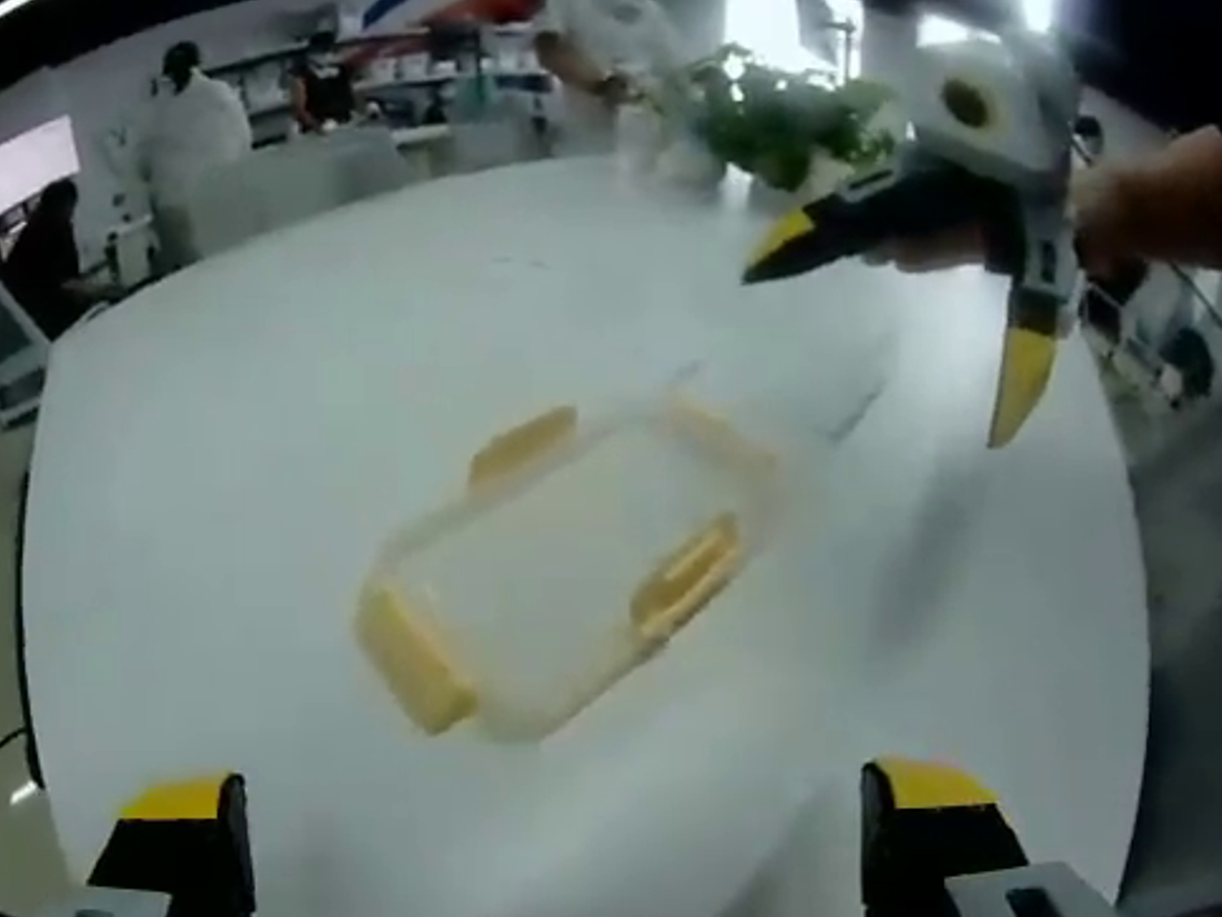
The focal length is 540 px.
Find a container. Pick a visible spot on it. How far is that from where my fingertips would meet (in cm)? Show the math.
Where the fingertips would meet: at (545, 732), depth ≈ 12.4 cm
Container: at (587, 539), depth ≈ 23.1 cm
Forward = object depth - fingertip depth = 23.1 - 12.4 = 10.7 cm
Right of the fingertips ≈ 1.6 cm
Down from the fingertips ≈ -4.4 cm
Total distance = √(forward² + right² + down²) = √(10.7² + 1.6² + (-4.4)²) = 11.7 cm
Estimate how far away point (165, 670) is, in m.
0.183
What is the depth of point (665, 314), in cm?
39.2
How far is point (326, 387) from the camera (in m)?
0.328
